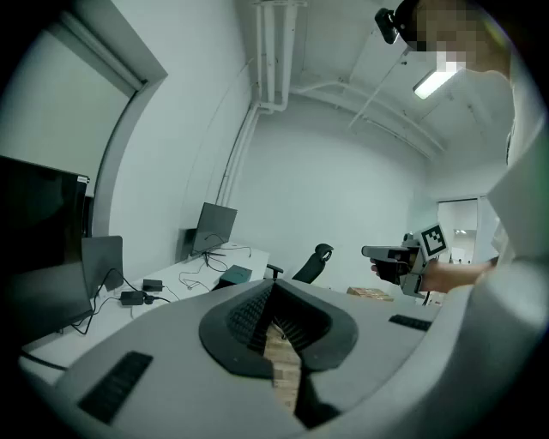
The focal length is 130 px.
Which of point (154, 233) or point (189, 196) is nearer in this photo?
point (154, 233)

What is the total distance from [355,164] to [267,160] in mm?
1468

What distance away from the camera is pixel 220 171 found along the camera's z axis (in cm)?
132.8

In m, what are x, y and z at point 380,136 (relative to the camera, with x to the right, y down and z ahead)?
(2.132, -1.634, 1.884)

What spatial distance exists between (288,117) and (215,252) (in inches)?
92.62

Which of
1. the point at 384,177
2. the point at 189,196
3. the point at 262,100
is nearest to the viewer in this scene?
the point at 189,196

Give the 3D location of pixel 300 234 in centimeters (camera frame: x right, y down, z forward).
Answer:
(39.0, 23.5, 183.4)

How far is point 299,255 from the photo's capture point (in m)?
1.83

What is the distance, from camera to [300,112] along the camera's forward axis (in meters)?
1.89

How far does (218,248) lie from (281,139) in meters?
1.83

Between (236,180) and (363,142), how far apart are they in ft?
7.58

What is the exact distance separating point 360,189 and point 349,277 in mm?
1442

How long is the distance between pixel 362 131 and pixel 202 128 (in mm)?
2650

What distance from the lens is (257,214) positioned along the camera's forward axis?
6.014 feet

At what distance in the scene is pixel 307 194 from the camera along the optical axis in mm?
1843

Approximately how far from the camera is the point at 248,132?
5.321 ft

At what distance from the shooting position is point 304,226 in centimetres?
183.6

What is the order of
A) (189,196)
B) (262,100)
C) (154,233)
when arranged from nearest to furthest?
1. (154,233)
2. (189,196)
3. (262,100)

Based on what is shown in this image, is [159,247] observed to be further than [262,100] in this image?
No

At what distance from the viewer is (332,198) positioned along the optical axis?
1.84 meters

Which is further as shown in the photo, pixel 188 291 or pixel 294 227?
pixel 294 227

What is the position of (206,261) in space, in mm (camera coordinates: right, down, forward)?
(-539, 351, 937)

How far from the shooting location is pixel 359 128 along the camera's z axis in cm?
189.0
